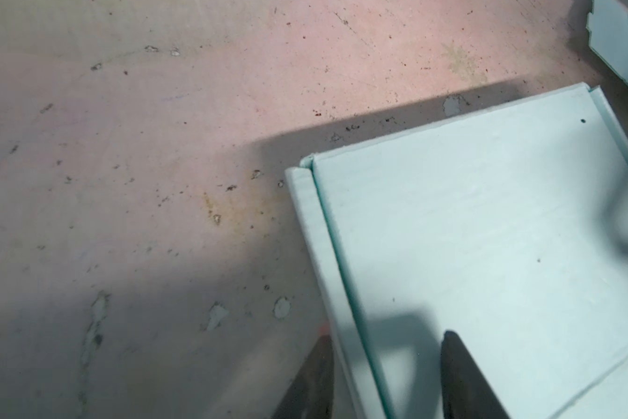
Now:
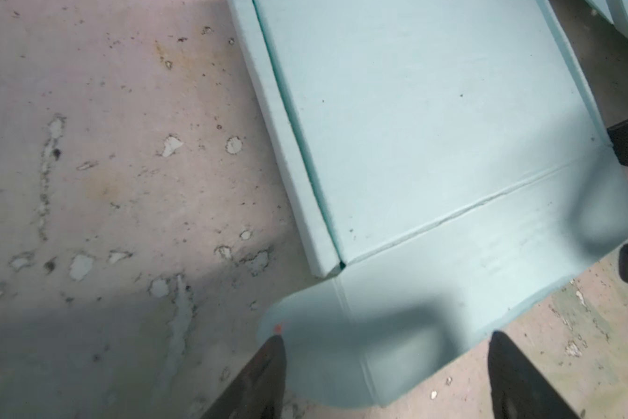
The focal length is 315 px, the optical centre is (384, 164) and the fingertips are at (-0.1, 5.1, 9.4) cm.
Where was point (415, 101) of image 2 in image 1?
[488, 278]
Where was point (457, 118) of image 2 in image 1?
[536, 292]
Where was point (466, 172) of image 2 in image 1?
[552, 362]
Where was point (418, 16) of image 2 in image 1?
[485, 167]
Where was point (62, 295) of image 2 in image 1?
out of view
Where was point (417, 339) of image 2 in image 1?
out of view
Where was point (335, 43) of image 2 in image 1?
[401, 218]
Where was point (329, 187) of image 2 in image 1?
[402, 410]
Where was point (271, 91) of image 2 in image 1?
[338, 298]
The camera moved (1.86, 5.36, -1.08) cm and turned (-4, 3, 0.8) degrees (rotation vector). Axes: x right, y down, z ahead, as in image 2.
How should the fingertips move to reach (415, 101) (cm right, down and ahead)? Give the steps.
In image 1: (488, 278)
Lens distortion: small
Without the rotation = (488, 278) rotated by (4, -3, -0.8) degrees = (469, 251)
Shift in y = 251 - 101 = 150 px
Pixels from centre = 251 - 164 = 87 px
Depth = (focal length * move down - pixels from centre * move ahead) / shift = (315 * 5.36 - 87 * (-1.08)) / 150 = (1688.4 - (-93.96)) / 150 = 1782.36 / 150 = 11.9 cm
Right of the camera ~ 1.1 cm
Down from the camera ~ -2.2 cm
Offset = (right, down, depth) - fingertips = (1.1, -2.2, 11.9) - (-0.1, 5.1, 9.4) = (1.2, -7.3, 2.5) cm
Would the fingertips close on that exact spot? no
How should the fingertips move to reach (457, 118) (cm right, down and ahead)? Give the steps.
In image 1: (536, 292)
Lens distortion: small
Without the rotation = (536, 292) rotated by (4, -3, -0.8) degrees = (514, 263)
Shift in y = 263 - 118 = 145 px
Pixels from centre = 263 - 164 = 99 px
Depth = (focal length * move down - pixels from centre * move ahead) / shift = (315 * 5.36 - 99 * (-1.08)) / 145 = (1688.4 - (-106.92)) / 145 = 1795.32 / 145 = 12.4 cm
Right of the camera = (x - centre x) * depth / focal length = (457 - 384) * 12.4 / 315 = 2.9 cm
Down from the camera = (y - centre y) * depth / focal length = (118 - 164) * 12.4 / 315 = -1.8 cm
Offset = (right, down, depth) - fingertips = (2.9, -1.8, 12.4) - (-0.1, 5.1, 9.4) = (3.0, -6.9, 3.0) cm
Would the fingertips close on that exact spot? no
